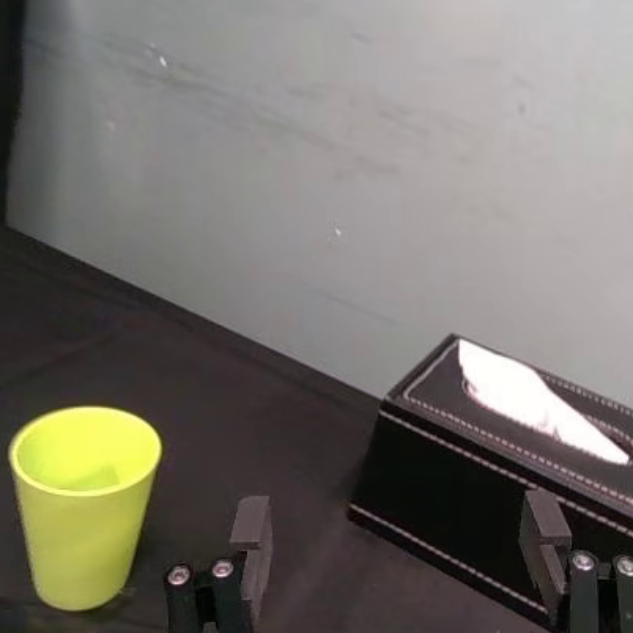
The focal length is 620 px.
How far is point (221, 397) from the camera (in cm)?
48.8
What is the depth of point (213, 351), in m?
0.546
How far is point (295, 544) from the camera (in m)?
0.371
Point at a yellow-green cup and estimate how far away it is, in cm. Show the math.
Location: (84, 463)
Opposite edges: (76, 408), (112, 597)
Size in the image = sqrt((112 - 76)^2 + (597 - 408)^2) = 192 px
Physical size ≈ 9.4 cm
Distance from the camera = focal length * physical size / size in the image = 620 * 9.4 / 192 = 30.4 cm
